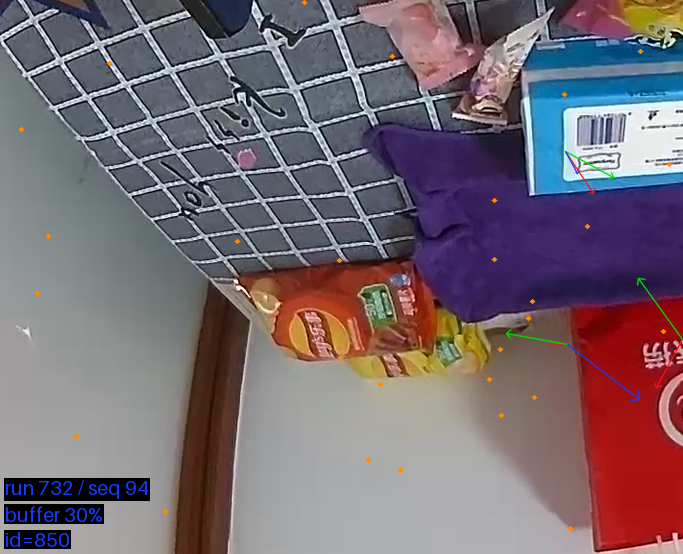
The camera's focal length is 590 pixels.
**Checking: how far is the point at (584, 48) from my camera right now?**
It's roughly 321 millimetres from the lens.

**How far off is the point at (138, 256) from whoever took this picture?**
730 millimetres.

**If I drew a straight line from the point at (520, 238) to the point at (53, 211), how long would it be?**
Approximately 491 millimetres.

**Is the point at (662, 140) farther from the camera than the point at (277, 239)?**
no

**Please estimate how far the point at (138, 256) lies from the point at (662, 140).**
Looks like 619 millimetres.

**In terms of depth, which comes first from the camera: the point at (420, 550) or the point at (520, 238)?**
The point at (520, 238) is closer to the camera.

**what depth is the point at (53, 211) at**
599 millimetres or so.

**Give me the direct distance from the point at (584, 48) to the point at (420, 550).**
Estimated: 565 millimetres.

